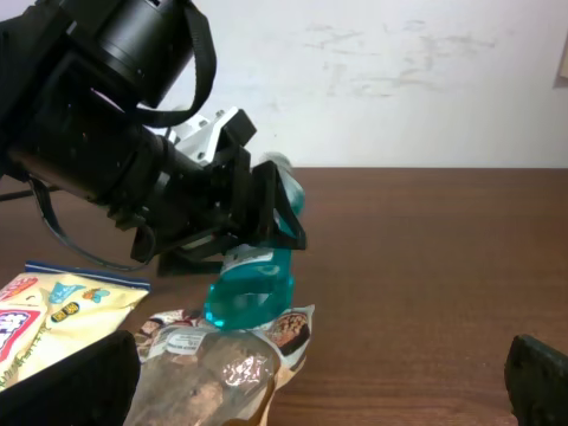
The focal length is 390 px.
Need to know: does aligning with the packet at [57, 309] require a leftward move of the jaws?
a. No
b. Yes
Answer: b. Yes
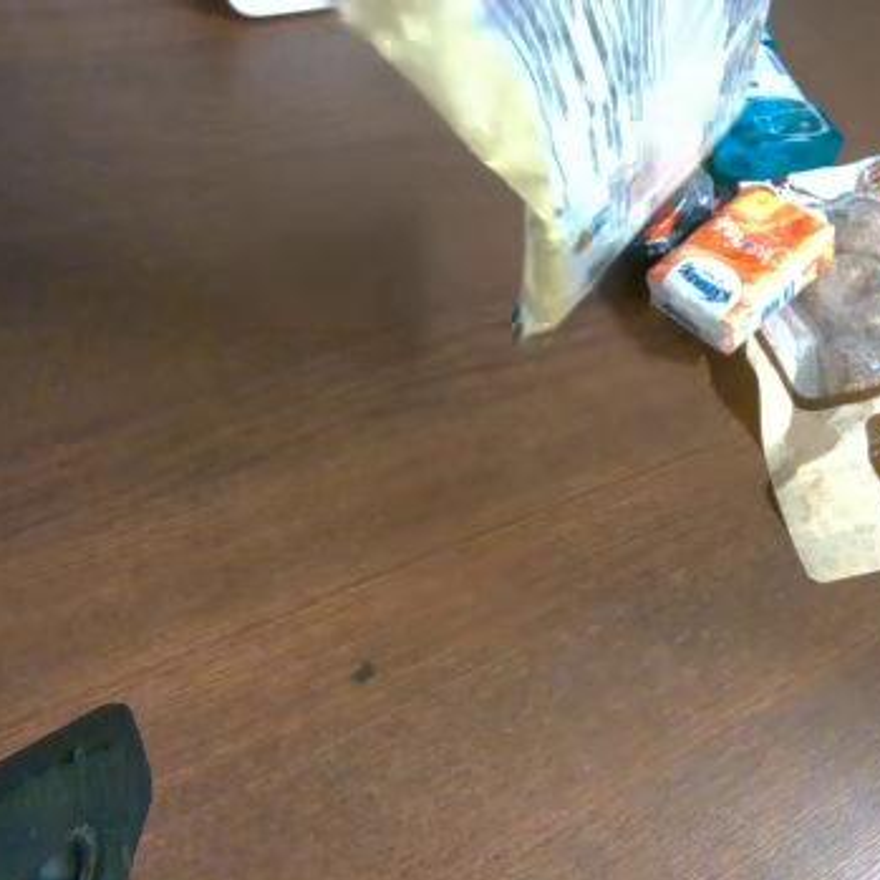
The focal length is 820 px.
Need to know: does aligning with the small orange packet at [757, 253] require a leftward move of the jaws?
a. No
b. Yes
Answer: a. No
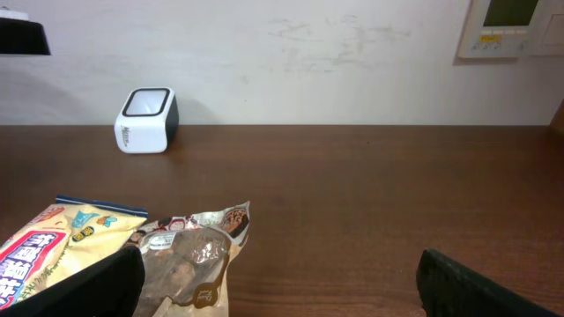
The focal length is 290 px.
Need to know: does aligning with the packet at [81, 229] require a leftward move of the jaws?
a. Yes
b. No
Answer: a. Yes
